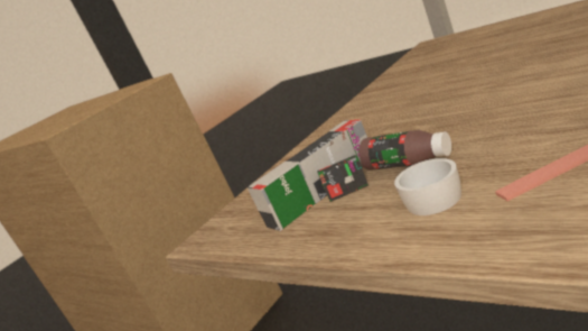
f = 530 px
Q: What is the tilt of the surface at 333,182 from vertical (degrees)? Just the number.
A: 0
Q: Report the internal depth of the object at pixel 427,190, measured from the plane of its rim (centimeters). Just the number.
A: 2.6
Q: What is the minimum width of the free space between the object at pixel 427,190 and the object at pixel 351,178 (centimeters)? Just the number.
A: 8.5
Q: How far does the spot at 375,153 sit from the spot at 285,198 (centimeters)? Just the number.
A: 13.5
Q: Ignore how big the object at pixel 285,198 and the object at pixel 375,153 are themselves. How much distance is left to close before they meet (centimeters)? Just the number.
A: 1.5
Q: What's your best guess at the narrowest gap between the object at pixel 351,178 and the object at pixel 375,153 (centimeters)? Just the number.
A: 1.5
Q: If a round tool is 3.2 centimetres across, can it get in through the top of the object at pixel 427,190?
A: yes
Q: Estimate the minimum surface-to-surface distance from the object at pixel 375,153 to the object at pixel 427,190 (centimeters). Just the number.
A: 4.8
